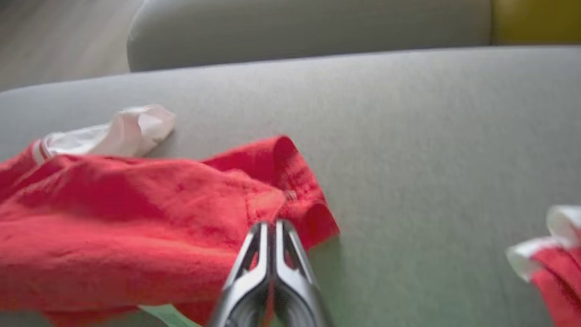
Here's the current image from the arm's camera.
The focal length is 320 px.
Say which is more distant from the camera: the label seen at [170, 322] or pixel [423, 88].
Pixel [423, 88]
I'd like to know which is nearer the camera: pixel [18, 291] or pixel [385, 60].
Pixel [18, 291]
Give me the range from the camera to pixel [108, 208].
Approx. 189 mm
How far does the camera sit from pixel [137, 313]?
Approx. 195 mm
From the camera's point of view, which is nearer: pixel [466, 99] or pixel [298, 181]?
Pixel [298, 181]
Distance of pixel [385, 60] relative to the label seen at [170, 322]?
Approx. 264 mm
